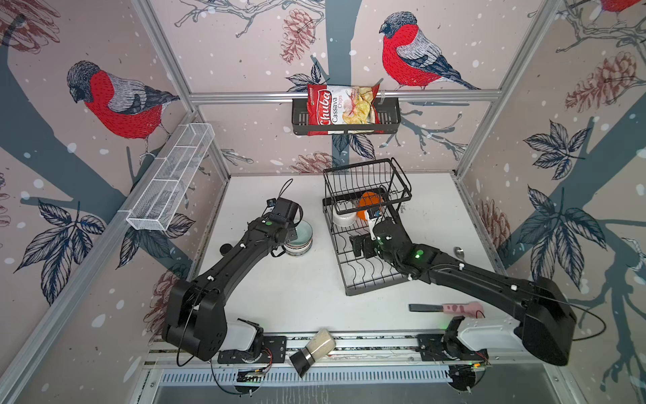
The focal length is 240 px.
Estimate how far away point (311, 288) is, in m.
0.87
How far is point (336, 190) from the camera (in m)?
0.91
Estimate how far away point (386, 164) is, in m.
0.92
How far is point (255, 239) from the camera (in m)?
0.56
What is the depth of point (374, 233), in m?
0.62
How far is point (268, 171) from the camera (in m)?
1.26
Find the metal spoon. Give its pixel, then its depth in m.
(459, 252), 0.941 m
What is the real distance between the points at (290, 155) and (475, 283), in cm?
94.2
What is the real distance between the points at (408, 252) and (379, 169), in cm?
38.3
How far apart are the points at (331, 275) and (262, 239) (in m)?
0.42
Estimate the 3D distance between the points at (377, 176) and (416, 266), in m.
0.42
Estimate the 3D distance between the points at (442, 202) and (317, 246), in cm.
60.8
